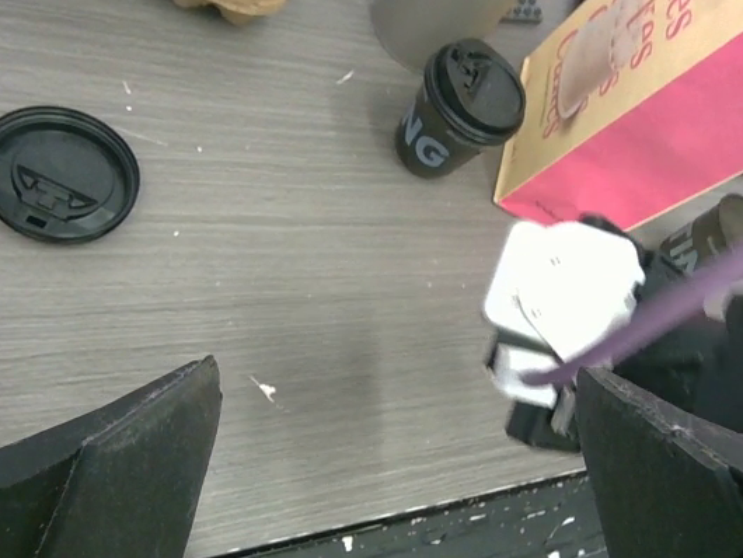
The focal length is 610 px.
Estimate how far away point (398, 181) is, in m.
0.54
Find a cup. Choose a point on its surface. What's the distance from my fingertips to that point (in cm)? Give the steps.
Where the fingertips would meet: at (396, 376), depth ≈ 14.9 cm
Cup: at (461, 118), depth ≈ 46.1 cm
Forward = object depth - fingertip depth = 46.1 - 14.9 = 31.2 cm
Right of the fingertips ≈ 4.5 cm
Down from the fingertips ≈ -15.9 cm
Distance = √(forward² + right² + down²) = √(31.2² + 4.5² + (-15.9)²) = 35.3 cm
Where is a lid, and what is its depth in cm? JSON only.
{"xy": [53, 160], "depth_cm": 39.4}
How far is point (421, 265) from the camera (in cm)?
51.7
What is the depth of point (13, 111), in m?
0.38
